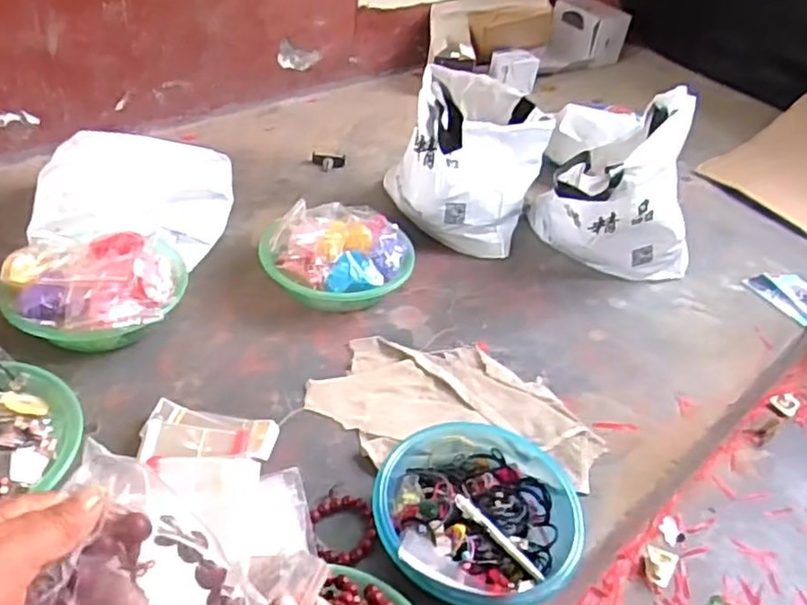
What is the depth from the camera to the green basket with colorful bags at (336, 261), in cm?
105.8
